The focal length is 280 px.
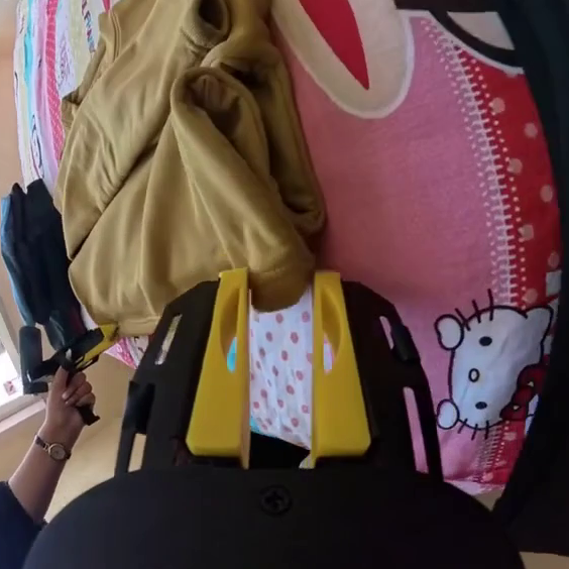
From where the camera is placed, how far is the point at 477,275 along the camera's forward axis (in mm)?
112

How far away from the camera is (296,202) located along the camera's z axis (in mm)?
147

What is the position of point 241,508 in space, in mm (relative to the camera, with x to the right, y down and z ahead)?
(-8, 42, 43)

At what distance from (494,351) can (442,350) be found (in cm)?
2.7

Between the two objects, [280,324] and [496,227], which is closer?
[496,227]

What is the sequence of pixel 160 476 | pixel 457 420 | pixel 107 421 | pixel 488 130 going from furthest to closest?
pixel 107 421, pixel 457 420, pixel 488 130, pixel 160 476

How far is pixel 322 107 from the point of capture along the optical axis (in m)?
0.13

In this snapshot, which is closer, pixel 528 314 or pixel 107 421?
pixel 528 314

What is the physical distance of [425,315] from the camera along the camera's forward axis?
13.2 cm

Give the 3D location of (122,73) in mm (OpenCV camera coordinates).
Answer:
(-142, -187, 183)

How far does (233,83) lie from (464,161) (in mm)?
119

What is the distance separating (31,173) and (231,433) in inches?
38.50

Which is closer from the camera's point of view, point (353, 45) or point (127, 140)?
point (353, 45)

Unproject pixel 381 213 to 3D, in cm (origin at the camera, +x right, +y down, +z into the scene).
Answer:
(4.8, -3.4, 13.1)

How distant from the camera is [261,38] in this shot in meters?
0.12

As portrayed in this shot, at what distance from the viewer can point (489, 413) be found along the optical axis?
4.68 inches

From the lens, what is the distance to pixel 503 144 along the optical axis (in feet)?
0.30

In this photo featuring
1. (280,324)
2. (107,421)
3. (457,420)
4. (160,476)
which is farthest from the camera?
(107,421)

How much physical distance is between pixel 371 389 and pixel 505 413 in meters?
0.11

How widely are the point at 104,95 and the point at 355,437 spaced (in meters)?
0.32

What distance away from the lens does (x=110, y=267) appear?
28.2cm

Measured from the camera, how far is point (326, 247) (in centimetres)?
15.4
